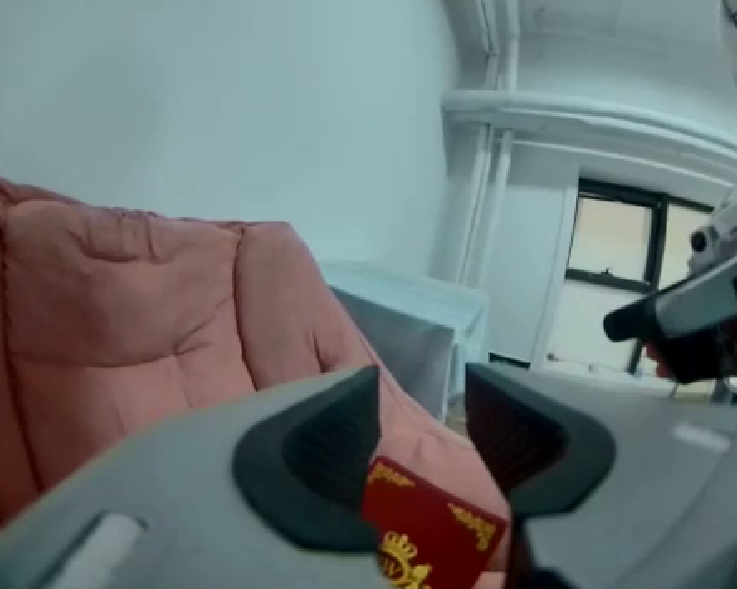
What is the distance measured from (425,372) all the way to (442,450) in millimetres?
172

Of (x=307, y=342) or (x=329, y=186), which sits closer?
(x=307, y=342)

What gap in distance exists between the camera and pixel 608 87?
3.516 feet

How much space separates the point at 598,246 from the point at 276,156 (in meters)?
2.749

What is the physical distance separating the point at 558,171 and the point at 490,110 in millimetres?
838

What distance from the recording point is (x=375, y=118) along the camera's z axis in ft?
3.234

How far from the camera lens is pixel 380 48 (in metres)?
0.815

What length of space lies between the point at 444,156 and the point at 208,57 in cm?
183.8

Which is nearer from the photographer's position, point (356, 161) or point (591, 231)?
point (356, 161)

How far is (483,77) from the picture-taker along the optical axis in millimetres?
1603

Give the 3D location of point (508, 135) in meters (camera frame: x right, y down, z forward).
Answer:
(1.146, -1.308, 1.592)

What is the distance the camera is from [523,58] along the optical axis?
137.2 cm

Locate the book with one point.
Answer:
(435, 554)

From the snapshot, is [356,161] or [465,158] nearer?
[356,161]

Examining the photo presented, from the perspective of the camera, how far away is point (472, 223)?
1888 millimetres

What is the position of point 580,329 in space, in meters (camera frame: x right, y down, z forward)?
(2.084, 0.437, 2.001)

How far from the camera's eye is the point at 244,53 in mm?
447

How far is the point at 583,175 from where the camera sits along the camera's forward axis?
1.638m
